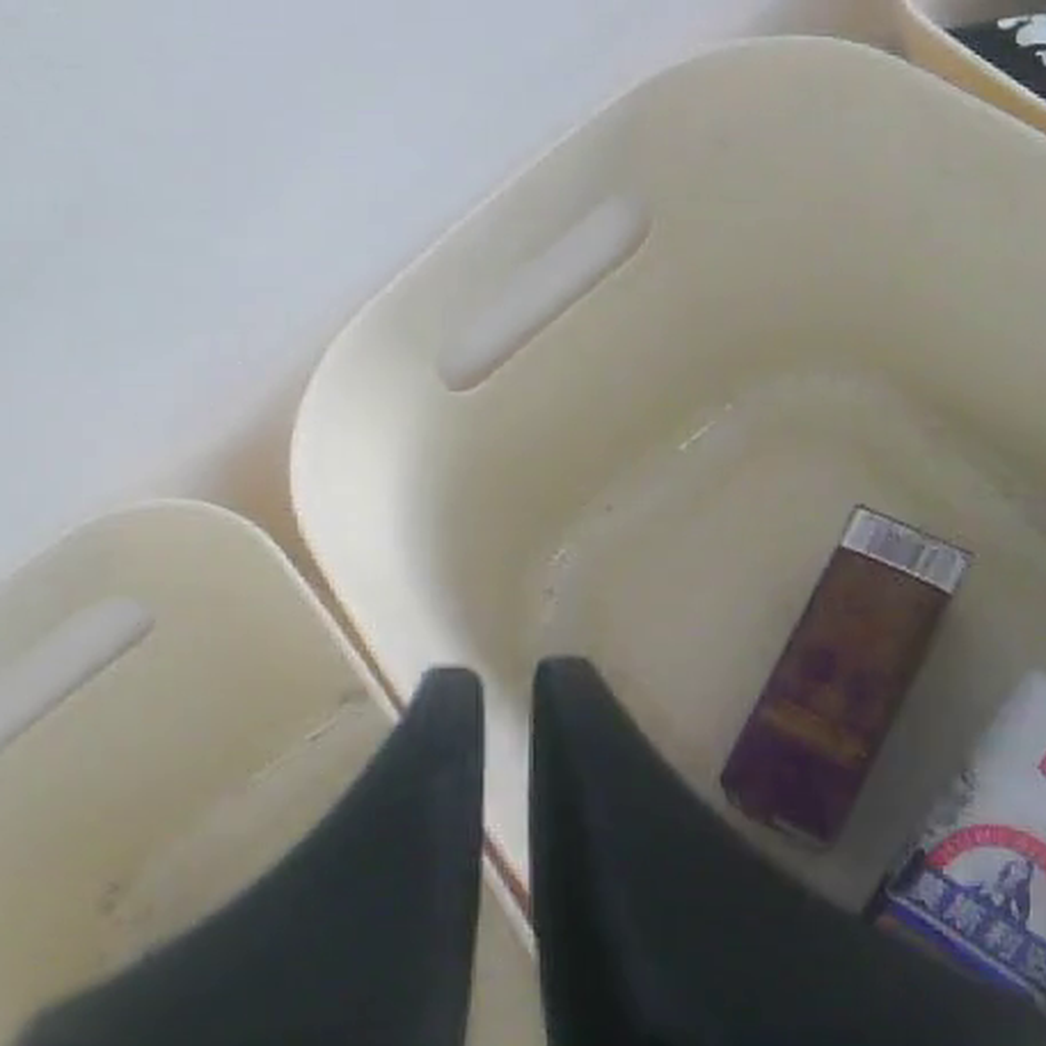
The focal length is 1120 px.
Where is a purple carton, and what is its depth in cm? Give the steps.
Pixel: (836, 678)
Edge pixels: (770, 824), (912, 530)
Apparent size = sqrt((912 - 770)^2 + (824 - 530)^2) = 326 px
Physical size ≈ 9.0 cm
Depth = focal length * physical size / apparent size = 1120 * 9.0 / 326 = 30.9 cm
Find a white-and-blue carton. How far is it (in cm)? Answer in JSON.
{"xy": [1042, 848], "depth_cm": 24.8}
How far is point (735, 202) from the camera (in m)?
0.306
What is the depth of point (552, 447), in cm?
35.3
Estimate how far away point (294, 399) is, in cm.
29.6
